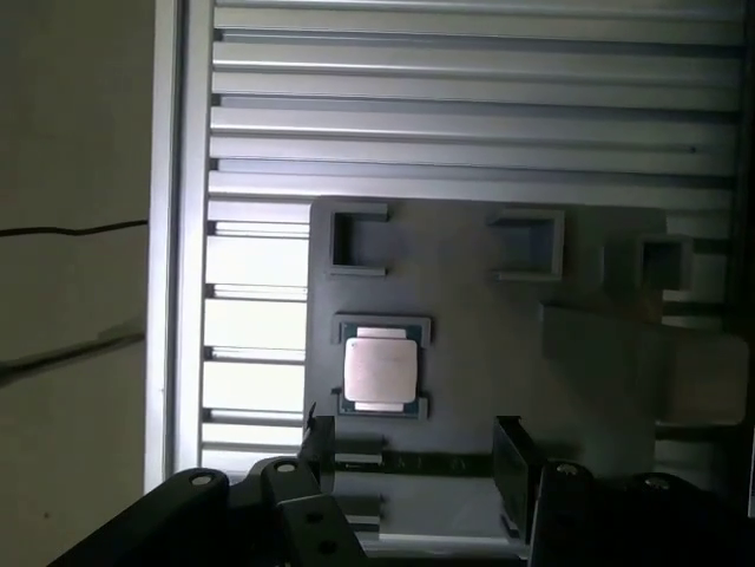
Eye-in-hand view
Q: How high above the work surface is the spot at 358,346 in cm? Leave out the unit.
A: 1.9
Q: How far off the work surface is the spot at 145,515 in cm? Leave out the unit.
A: 20.4
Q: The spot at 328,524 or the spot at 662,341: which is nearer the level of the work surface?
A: spot at 662,341
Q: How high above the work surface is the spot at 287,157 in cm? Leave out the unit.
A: 0.0
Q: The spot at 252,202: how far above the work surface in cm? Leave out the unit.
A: 0.0
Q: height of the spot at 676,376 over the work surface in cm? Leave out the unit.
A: 14.1
